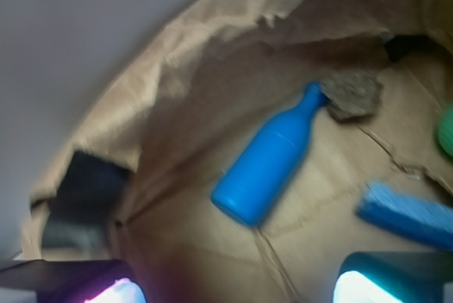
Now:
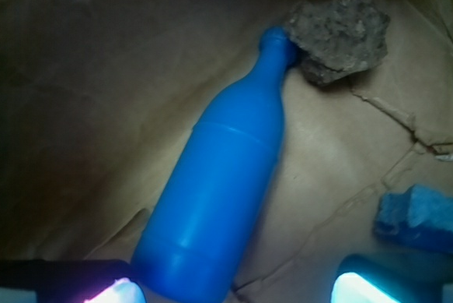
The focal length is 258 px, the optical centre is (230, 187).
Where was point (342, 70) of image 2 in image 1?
[350, 113]
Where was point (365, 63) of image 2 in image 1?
[364, 111]
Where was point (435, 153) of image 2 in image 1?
[406, 173]
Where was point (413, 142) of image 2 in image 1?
[392, 164]
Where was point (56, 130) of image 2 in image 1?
[182, 119]
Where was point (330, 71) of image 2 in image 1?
[343, 112]
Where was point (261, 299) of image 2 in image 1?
[276, 241]
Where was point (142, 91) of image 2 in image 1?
[231, 106]
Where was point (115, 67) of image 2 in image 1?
[221, 91]
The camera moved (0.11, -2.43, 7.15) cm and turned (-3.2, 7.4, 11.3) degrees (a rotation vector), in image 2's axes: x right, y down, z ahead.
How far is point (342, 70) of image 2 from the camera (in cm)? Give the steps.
Match in image 1: (350, 113)
Lens distortion: small
Without the rotation = (350, 113) rotated by (3.2, -7.4, -11.3) degrees = (296, 83)
Shift in x = 296 − 342 = -46 px
Pixels from centre = 296 − 230 = 66 px
Depth = (focal length × move right − pixels from centre × move ahead) / shift = (258 × 0.11 − 66 × 7.15) / (-46) = (28.38 − 471.9) / (-46) = -443.52 / (-46) = 9.6 cm
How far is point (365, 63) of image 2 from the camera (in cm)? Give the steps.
Match in image 1: (364, 111)
Lens distortion: too large to triangulate
Estimated depth ≈ 9.0 cm
